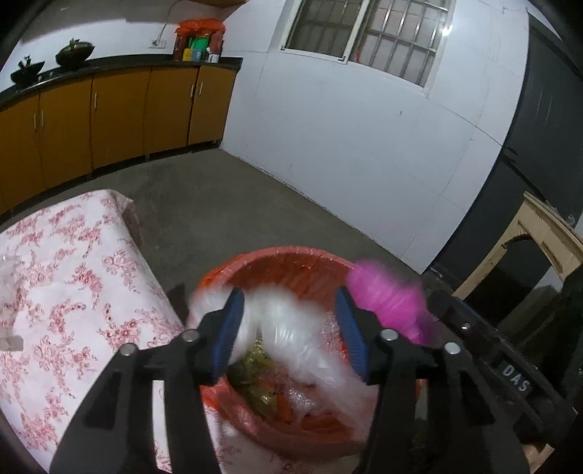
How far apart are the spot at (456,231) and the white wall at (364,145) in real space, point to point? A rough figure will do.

771 mm.

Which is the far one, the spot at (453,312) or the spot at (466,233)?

The spot at (466,233).

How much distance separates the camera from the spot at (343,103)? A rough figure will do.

1129 mm.

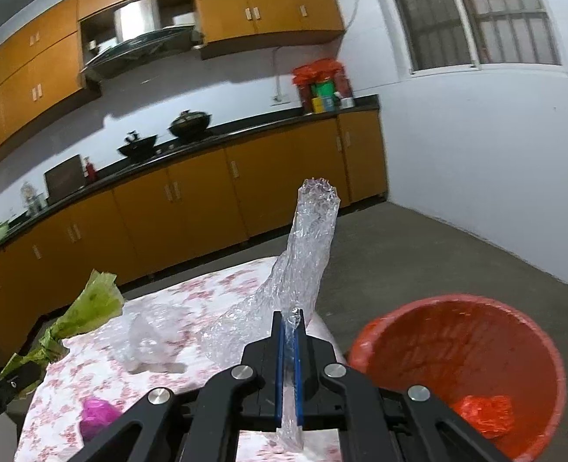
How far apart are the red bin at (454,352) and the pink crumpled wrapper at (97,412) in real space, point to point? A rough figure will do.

509 mm.

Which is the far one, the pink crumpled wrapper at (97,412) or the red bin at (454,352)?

The red bin.

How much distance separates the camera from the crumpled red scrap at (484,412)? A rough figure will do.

235 mm.

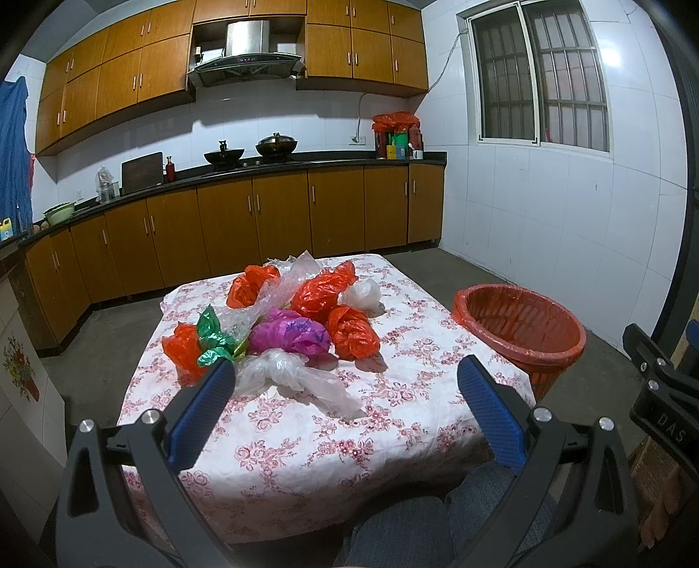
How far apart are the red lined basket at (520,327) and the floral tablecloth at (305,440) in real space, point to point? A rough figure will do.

550 mm.

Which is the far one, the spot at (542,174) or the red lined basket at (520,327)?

The spot at (542,174).

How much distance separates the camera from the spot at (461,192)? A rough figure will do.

1907 mm.

